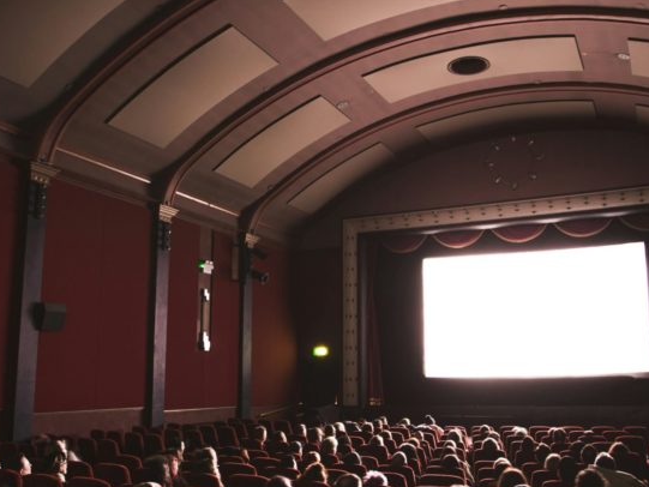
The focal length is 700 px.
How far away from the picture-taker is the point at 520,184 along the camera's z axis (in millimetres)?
15688

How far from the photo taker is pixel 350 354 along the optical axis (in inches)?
657

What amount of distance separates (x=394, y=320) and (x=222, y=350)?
4.90m

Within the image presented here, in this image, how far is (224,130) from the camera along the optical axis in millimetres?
12534

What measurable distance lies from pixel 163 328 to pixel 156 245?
1.51 meters

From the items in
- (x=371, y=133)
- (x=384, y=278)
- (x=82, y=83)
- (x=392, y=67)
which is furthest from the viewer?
(x=384, y=278)

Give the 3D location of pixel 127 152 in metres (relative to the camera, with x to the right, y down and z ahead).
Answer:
(-3.31, -1.52, 12.10)

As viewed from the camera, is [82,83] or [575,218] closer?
[82,83]

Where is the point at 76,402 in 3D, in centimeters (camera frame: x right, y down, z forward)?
(-382, 247, 1098)

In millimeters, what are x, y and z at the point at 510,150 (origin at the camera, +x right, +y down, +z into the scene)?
(4252, -2103, 15900)

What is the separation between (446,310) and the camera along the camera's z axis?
16717mm

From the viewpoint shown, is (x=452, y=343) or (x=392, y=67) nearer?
(x=392, y=67)

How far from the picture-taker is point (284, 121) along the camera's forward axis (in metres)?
13.5

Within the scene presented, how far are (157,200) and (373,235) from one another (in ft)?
19.8

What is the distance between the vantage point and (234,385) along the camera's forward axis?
14.9 metres

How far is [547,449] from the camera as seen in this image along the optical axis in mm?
8312

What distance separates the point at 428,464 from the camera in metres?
8.10

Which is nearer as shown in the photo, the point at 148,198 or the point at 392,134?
the point at 148,198

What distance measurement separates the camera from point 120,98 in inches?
431

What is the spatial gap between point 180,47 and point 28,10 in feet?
7.41

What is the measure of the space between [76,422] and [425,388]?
866 centimetres

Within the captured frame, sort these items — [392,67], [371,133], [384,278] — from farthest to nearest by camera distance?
[384,278] > [371,133] > [392,67]

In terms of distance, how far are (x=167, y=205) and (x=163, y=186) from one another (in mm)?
353
